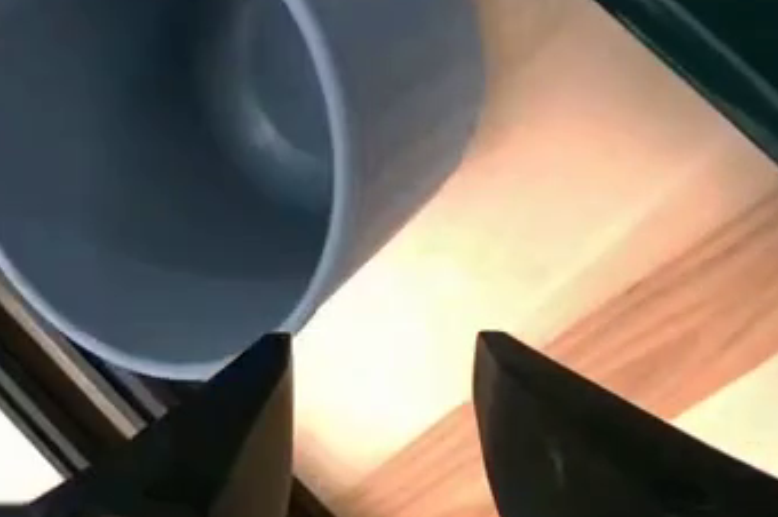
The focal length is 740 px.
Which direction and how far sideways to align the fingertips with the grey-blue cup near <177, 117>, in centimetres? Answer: Left 4.8 cm
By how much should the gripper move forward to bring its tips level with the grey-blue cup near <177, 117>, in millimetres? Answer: ~95 mm
